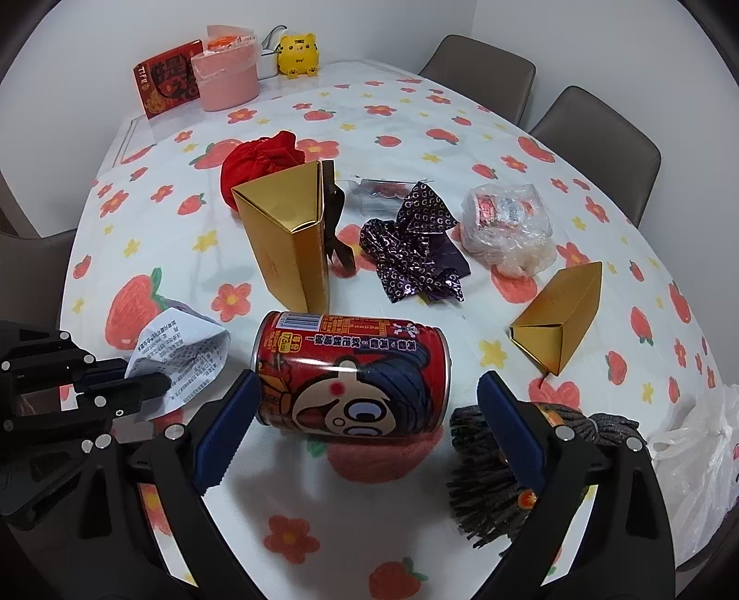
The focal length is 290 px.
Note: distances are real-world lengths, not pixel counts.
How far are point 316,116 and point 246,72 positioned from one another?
205 mm

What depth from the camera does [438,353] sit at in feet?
0.406

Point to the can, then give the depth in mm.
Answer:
[351,374], 115 mm

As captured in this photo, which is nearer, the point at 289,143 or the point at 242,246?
the point at 289,143

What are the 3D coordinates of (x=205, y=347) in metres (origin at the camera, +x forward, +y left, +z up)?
(0.119, 0.078, -0.024)

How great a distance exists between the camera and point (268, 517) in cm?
12.4

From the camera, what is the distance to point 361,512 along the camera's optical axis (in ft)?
0.434

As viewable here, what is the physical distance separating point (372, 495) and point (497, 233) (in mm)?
207

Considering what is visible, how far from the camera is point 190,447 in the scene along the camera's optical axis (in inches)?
2.41

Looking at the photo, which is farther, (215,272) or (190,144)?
(190,144)

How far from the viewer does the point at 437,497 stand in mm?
138

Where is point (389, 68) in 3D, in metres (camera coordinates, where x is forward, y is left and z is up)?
(0.605, -0.057, 0.640)

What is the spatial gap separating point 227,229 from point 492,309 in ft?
0.800

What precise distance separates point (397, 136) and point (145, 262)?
0.348 metres

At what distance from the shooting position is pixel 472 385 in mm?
179

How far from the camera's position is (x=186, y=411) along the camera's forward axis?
15.2cm

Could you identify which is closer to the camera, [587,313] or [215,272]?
[587,313]

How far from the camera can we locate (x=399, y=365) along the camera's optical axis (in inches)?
4.64
